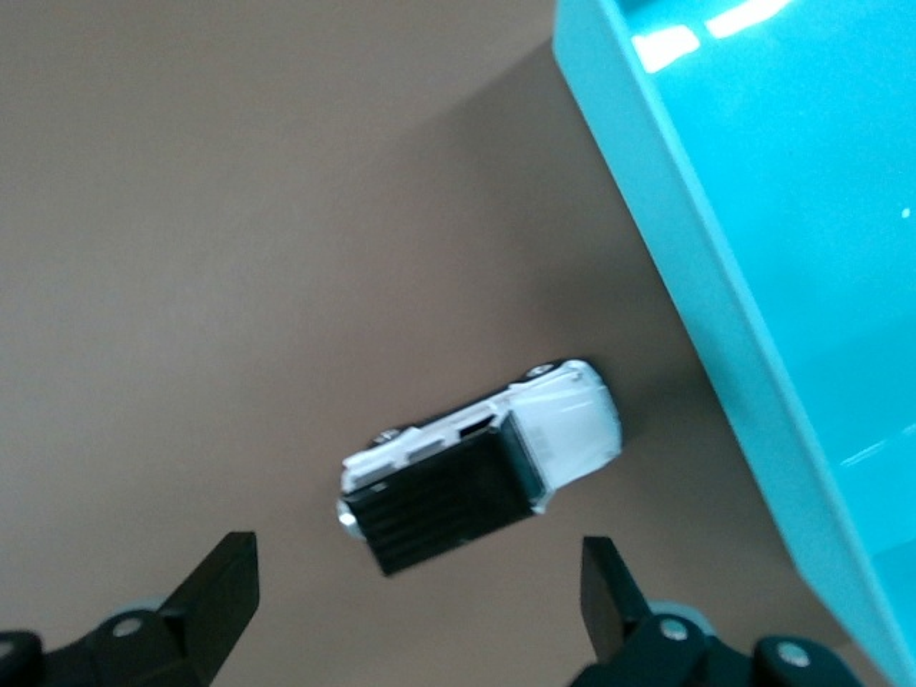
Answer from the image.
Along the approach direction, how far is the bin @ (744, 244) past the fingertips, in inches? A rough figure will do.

approximately 4 inches

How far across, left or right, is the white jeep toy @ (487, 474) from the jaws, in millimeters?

right by 22 millimeters

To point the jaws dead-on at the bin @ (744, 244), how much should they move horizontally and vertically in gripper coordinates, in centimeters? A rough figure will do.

right by 14 centimeters and up by 10 centimeters

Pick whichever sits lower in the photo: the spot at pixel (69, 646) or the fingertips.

the spot at pixel (69, 646)

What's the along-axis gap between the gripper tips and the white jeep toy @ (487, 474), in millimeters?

approximately 63 millimeters

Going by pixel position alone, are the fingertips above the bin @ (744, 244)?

no

